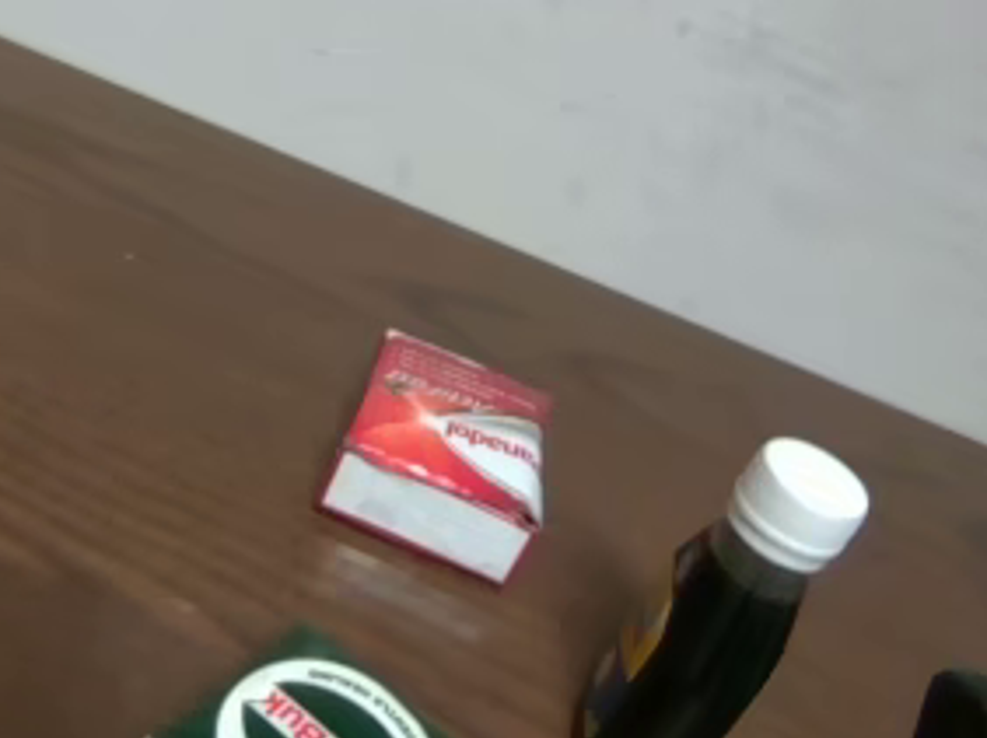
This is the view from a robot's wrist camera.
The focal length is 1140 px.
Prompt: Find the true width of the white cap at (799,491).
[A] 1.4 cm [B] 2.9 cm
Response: B

